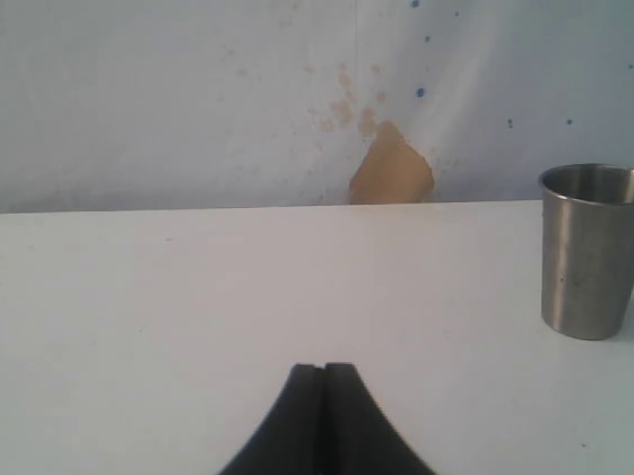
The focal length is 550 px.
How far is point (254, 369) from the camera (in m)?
0.442
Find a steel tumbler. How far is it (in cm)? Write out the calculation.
Position in the image: (593, 250)
Endpoints: (603, 164), (603, 339)
Span in the image = 339 - 164 = 175 px
True span ≈ 13.9 cm
Distance = focal length × true span / span in the image = 550 × 13.9 / 175 = 43.7 cm
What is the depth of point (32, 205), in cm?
83.9
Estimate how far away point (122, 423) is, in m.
0.397
